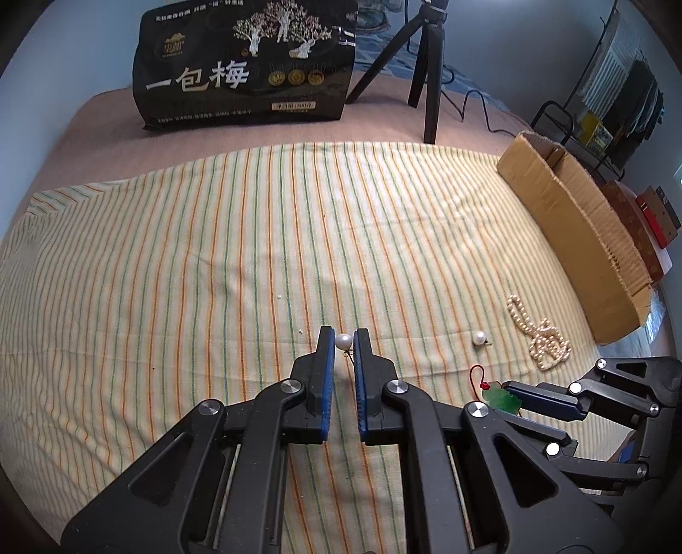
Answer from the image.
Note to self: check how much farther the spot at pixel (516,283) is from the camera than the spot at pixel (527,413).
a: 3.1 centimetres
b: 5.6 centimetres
b: 5.6 centimetres
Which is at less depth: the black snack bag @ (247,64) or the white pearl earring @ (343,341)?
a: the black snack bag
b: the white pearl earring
b: the white pearl earring
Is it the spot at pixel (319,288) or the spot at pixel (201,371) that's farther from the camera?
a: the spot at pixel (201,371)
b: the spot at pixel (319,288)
b: the spot at pixel (319,288)
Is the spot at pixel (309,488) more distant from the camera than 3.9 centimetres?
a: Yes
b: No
a: Yes
